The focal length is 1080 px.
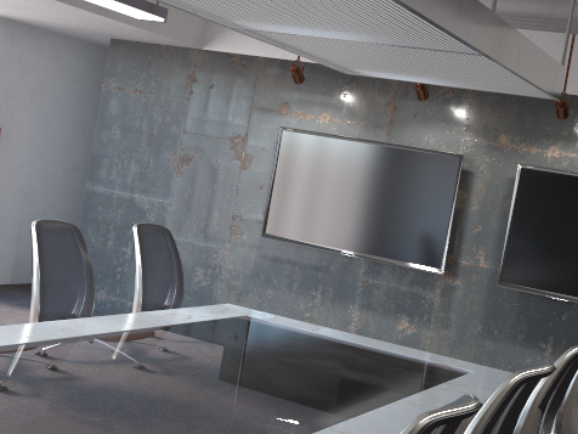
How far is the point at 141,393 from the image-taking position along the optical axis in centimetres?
397

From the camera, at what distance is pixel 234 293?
9.43 m

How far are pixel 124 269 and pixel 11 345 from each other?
218 inches

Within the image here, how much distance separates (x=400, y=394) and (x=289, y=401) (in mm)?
724

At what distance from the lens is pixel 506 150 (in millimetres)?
8456

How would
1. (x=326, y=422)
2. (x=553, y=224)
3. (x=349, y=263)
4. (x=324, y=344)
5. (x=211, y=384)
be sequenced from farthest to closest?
(x=349, y=263)
(x=553, y=224)
(x=324, y=344)
(x=211, y=384)
(x=326, y=422)

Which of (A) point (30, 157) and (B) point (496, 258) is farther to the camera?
(A) point (30, 157)

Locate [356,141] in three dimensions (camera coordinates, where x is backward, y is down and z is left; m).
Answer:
(-8.84, -0.62, -0.55)

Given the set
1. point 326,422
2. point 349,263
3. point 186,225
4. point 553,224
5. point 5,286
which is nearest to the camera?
point 326,422

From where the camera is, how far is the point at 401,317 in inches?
346

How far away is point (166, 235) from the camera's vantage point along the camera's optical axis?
6.59m

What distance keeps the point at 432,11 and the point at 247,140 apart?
17.7 feet

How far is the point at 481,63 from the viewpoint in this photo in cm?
536

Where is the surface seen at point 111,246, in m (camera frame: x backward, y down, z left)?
(-9.98, 0.27, 1.65)

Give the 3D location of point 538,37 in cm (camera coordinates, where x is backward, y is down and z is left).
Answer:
(-837, -140, -193)

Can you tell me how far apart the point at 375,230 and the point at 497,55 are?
12.7 ft

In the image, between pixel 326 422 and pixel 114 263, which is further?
pixel 114 263

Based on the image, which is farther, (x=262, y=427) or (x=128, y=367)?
(x=128, y=367)

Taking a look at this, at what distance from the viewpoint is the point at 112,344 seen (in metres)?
4.77

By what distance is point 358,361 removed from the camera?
17.9ft

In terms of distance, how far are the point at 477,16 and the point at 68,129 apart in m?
7.22

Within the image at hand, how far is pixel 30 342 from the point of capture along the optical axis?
450cm

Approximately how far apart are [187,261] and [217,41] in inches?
78.1
